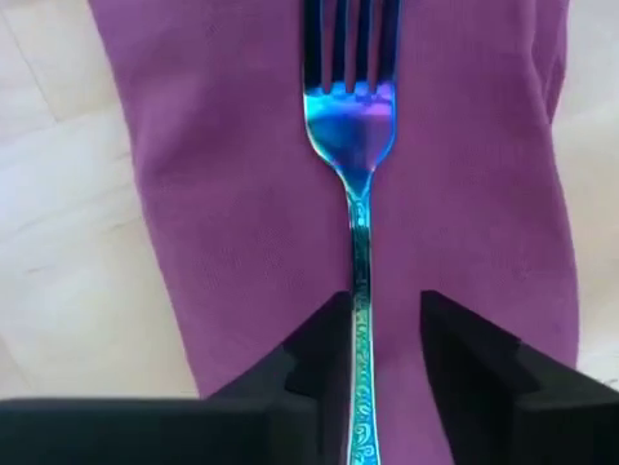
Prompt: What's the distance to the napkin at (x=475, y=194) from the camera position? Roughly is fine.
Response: Looks like 12 centimeters.

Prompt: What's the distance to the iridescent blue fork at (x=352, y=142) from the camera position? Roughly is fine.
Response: Looks like 11 centimeters.

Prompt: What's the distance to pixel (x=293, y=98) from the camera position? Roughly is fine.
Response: Looks like 11 centimeters.

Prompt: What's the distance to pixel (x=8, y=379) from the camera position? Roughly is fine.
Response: Looks like 13 centimeters.

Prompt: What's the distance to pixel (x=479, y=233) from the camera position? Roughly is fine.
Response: Looks like 12 centimeters.

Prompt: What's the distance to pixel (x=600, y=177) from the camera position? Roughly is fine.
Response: Looks like 13 centimeters.

